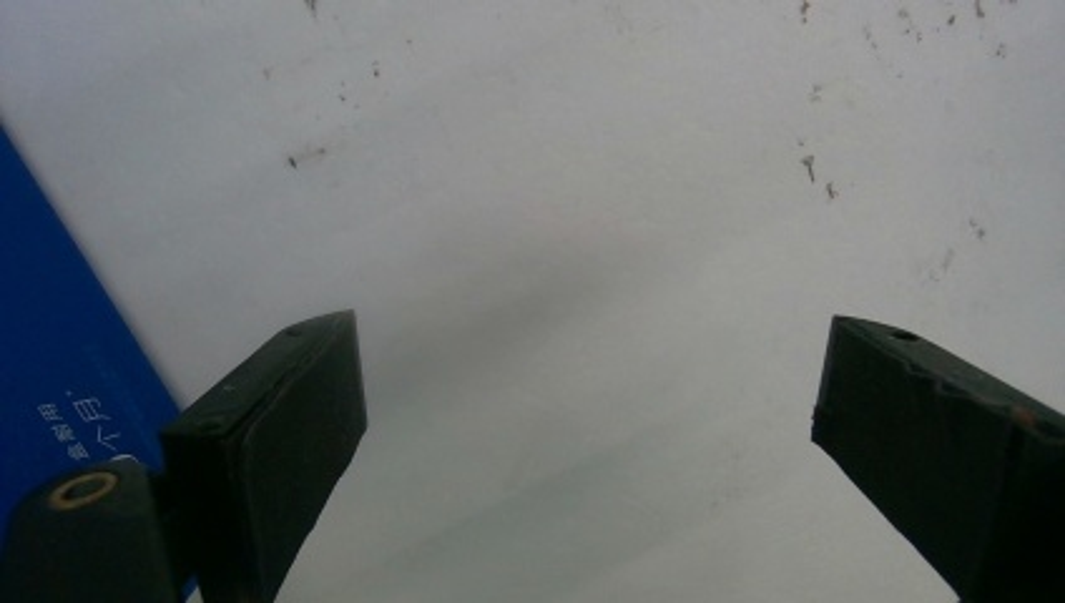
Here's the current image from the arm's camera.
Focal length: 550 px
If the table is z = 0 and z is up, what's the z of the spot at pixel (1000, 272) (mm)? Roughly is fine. 0
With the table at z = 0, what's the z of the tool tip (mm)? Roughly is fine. 41
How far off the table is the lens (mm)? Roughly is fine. 150
